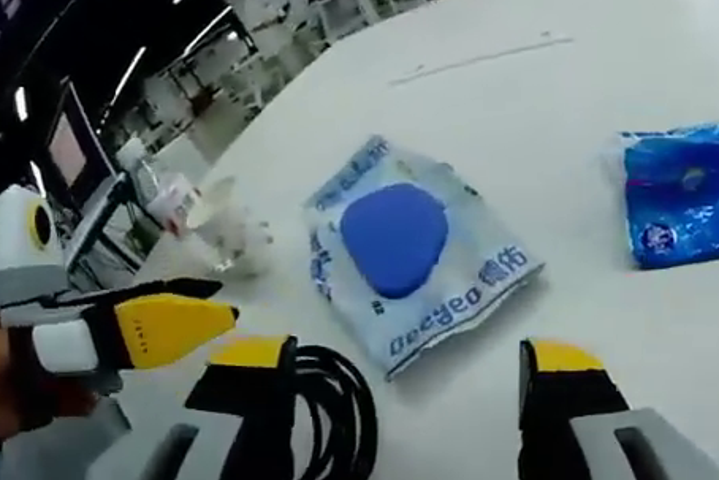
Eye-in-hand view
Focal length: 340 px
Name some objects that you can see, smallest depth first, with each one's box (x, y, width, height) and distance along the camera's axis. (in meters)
1. white and blue package: [304, 136, 239, 243], 0.212 m
2. blue rounded triangular object: [340, 184, 108, 115], 0.232 m
3. white cup: [187, 177, 85, 102], 0.268 m
4. plastic bottle: [117, 136, 81, 102], 0.273 m
5. office chair: [241, 57, 49, 54], 3.286 m

